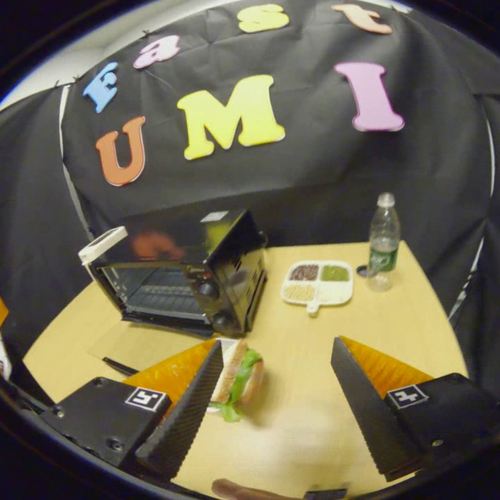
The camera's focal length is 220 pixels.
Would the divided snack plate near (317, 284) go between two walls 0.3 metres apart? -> yep
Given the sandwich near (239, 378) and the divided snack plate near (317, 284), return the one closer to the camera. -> sandwich
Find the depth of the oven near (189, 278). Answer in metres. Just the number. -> 0.324
